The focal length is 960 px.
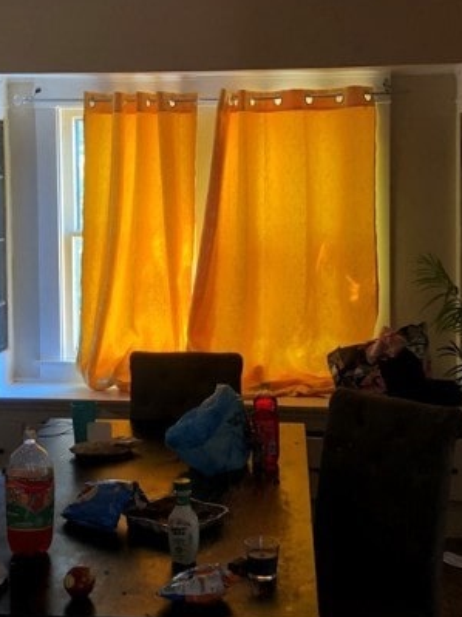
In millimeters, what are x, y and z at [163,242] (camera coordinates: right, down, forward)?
(-325, -318, 4553)

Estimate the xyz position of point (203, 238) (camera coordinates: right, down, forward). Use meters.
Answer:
(-0.13, -0.33, 4.50)

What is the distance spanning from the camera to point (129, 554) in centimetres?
220

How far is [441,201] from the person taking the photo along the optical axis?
445 centimetres

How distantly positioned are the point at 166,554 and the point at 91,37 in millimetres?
2698

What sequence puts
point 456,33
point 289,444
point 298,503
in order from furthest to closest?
point 456,33 → point 289,444 → point 298,503

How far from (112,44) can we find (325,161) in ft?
3.65

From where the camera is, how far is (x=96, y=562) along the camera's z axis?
2.16m

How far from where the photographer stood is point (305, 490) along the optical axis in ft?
8.84

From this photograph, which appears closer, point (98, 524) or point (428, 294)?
point (98, 524)

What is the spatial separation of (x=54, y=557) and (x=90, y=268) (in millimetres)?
2539

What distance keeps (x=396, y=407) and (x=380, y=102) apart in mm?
2072

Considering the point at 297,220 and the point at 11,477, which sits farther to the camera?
the point at 297,220

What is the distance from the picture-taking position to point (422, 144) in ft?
14.5

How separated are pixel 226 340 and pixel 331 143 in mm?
1044

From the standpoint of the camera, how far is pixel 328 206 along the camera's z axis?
4453 millimetres

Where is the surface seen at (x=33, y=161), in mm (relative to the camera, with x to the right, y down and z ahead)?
(-979, -726, 4655)

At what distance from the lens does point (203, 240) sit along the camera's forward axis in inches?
177

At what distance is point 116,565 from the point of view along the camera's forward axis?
2142 mm

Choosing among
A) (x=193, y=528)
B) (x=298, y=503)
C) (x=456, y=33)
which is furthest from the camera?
(x=456, y=33)

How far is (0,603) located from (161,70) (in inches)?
110

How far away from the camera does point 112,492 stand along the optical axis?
7.87 feet

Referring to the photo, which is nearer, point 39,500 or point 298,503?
point 39,500
